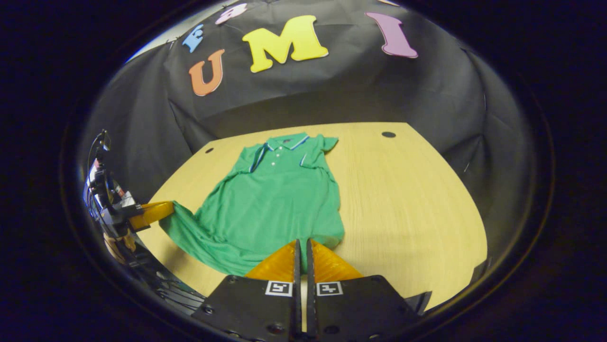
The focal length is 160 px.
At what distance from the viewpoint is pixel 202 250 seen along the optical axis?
0.689 ft

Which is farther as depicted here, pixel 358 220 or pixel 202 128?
pixel 202 128

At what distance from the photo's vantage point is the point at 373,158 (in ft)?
1.273

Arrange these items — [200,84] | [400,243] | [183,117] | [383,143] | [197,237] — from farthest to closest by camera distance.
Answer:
[183,117] > [200,84] > [383,143] > [197,237] > [400,243]

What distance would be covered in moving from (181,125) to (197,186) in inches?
25.30

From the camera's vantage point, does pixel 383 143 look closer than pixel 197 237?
No

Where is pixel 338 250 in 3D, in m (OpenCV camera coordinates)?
(0.057, 0.140, 0.219)

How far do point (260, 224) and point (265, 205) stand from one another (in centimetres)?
5.4

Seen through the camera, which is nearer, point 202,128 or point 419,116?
point 419,116

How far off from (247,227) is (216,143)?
67.1 centimetres

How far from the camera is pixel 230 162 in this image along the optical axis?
0.516m

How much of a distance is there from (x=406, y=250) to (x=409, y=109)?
1.981ft

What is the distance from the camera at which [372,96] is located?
0.482 meters

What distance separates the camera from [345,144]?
0.475 metres

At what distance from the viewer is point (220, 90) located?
545 mm

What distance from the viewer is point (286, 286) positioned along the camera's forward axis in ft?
0.212

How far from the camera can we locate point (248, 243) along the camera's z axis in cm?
24.7

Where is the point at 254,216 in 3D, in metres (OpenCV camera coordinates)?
(-0.104, 0.099, 0.297)

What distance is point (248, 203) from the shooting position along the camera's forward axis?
0.331 m

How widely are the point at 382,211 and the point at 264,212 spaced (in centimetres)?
23.8

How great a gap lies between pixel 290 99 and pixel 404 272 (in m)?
0.704

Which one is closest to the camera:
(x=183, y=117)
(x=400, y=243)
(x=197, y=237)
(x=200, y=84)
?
(x=400, y=243)

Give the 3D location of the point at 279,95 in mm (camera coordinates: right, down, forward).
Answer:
(-105, -375, 549)
